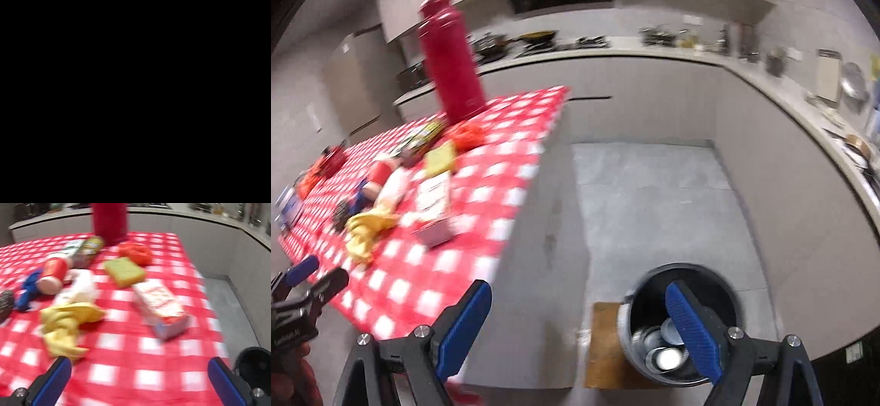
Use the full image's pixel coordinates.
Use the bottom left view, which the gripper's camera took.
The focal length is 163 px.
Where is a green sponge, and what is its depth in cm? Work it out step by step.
Position in the image: (124, 271)
Edges: (110, 276), (138, 266)
Apparent span = √((138 − 110)² + (276 − 266)²) = 30 px
Real span ≈ 6.9 cm
Depth = focal length × real span ÷ apparent span = 163 × 6.9 ÷ 30 = 37.5 cm
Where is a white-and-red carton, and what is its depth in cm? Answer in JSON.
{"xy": [161, 306], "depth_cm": 26.0}
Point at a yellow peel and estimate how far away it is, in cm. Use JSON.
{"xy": [68, 324], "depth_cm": 21.7}
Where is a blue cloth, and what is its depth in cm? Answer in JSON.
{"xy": [28, 290], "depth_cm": 28.9}
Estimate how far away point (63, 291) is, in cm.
33.5
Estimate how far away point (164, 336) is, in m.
0.242
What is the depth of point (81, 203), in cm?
158.1
